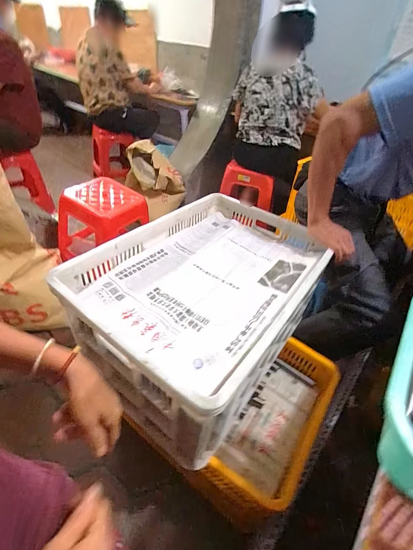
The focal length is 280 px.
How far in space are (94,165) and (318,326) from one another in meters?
2.164

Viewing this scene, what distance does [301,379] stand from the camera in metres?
0.880

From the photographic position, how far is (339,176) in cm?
72.7

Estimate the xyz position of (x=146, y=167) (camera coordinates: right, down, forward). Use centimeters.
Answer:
(-37.4, -67.1, 172.2)

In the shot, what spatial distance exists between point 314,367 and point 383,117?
0.675 m

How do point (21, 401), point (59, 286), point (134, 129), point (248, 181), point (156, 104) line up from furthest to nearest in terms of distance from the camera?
point (134, 129) → point (156, 104) → point (248, 181) → point (21, 401) → point (59, 286)

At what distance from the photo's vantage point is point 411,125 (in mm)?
618

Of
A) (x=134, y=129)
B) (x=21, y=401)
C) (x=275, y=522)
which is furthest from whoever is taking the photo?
(x=134, y=129)

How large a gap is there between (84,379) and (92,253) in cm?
32.8

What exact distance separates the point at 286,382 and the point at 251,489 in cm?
35.2

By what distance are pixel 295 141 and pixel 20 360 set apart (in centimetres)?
145.2

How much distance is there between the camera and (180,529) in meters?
0.720

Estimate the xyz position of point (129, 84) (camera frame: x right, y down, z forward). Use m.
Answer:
(-0.546, -1.347, 1.954)

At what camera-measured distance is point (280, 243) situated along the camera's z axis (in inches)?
32.34

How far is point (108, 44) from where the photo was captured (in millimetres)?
1744

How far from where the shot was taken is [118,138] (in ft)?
6.587

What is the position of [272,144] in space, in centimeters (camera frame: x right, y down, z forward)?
(33.9, -66.7, 141.0)

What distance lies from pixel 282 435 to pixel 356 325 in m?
0.372

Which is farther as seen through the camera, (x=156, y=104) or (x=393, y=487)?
(x=156, y=104)

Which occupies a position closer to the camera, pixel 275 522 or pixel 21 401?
pixel 275 522

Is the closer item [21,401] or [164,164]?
[21,401]

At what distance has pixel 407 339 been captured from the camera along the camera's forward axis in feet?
1.075

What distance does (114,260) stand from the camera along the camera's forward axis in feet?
2.132
